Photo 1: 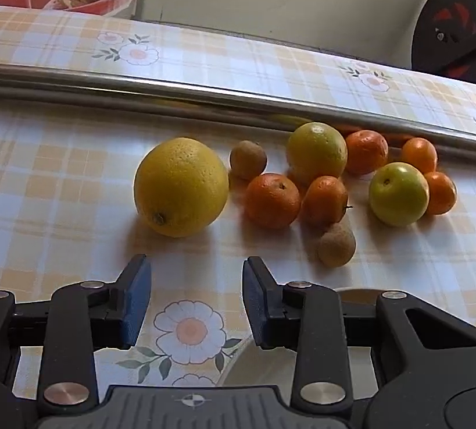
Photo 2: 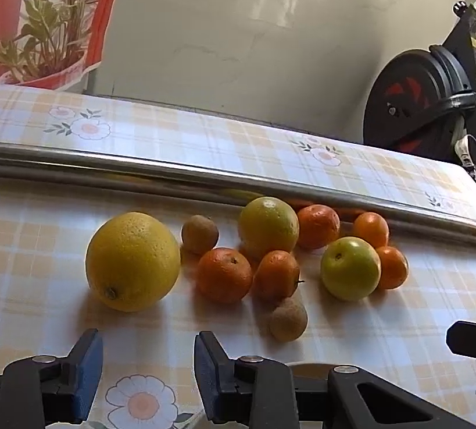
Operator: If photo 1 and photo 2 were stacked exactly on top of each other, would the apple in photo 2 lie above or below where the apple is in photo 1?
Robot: below
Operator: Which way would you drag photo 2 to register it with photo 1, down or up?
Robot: up
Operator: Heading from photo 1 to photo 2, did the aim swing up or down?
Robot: up
